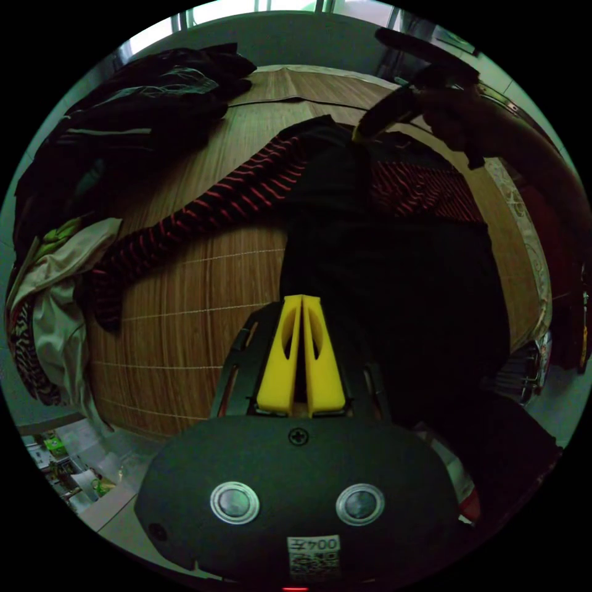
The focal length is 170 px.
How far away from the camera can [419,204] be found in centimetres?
28.1

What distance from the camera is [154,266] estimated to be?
0.768 ft

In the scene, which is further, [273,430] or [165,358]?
[165,358]

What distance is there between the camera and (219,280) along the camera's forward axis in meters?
0.24

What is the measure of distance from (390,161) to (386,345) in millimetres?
414

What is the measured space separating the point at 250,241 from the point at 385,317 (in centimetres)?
23.4

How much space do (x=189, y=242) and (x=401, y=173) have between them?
46.5 centimetres

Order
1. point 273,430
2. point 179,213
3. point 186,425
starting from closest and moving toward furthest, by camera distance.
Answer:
point 273,430
point 186,425
point 179,213

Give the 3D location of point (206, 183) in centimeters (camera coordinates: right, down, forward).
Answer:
(-17.9, -23.2, 26.7)

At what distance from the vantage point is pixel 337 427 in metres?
0.05

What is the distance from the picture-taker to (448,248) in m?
0.28

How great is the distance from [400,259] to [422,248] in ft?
0.22

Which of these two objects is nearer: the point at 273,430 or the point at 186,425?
the point at 273,430

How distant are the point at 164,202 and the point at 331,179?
0.34m

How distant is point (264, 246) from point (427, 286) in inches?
11.25

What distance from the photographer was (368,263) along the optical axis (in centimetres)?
25.1

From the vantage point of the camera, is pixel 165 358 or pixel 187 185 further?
pixel 187 185

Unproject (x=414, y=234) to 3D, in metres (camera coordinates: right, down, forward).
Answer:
(0.221, -0.128, 0.271)

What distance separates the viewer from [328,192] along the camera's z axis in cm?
26.6

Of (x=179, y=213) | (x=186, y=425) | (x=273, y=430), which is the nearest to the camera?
(x=273, y=430)

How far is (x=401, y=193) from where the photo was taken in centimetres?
28.2

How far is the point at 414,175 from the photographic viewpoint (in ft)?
0.98

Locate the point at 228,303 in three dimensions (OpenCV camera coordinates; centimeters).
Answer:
(-9.8, 0.2, 23.4)
